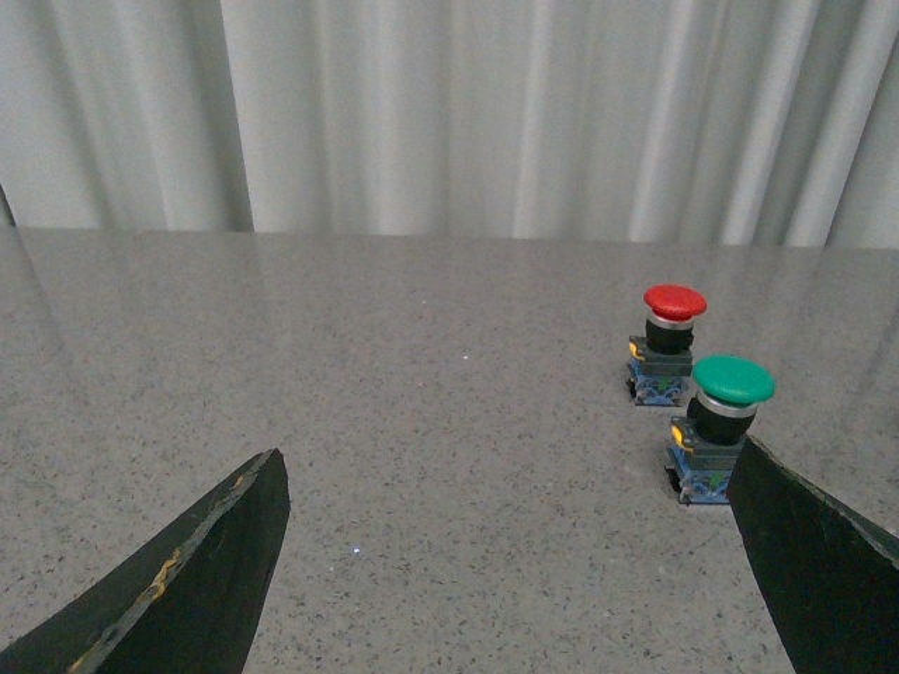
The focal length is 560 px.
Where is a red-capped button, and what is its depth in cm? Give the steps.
Pixel: (672, 302)
Edge pixels: (646, 303), (705, 303)
Span in pixels = 705 - 646 = 59 px
Actual span ≈ 3.6 cm
Distance = focal length × actual span / span in pixels = 560 × 3.6 / 59 = 34.2 cm
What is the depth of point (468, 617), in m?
0.240
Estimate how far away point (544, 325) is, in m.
0.483
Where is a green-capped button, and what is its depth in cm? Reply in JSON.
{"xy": [732, 379], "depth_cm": 27.1}
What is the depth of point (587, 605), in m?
0.245
